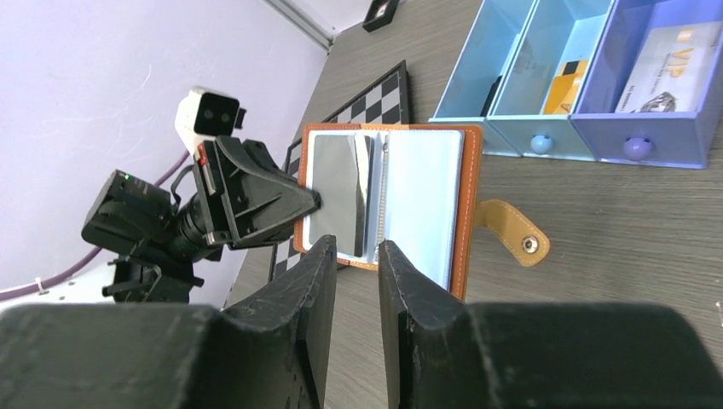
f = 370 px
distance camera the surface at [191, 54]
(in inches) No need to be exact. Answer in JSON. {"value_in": 30}
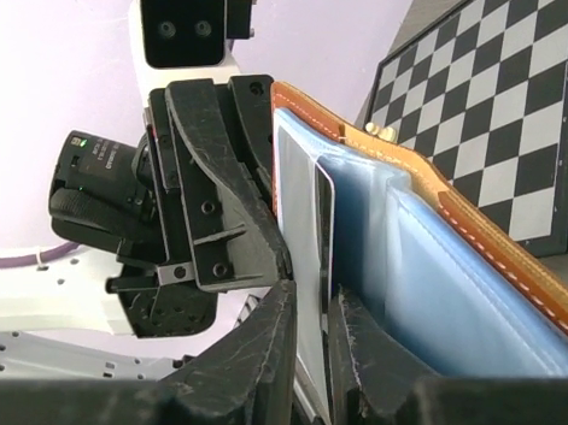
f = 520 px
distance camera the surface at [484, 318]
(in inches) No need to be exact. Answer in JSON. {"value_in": 4}
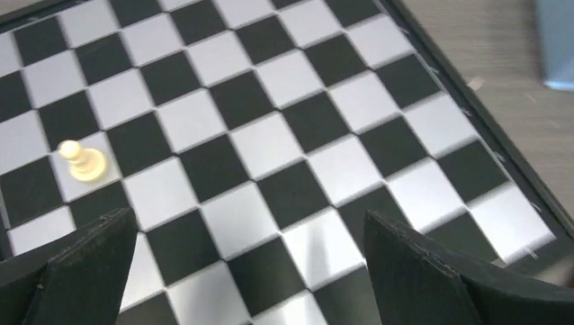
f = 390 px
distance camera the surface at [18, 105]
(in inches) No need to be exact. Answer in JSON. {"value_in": 10}
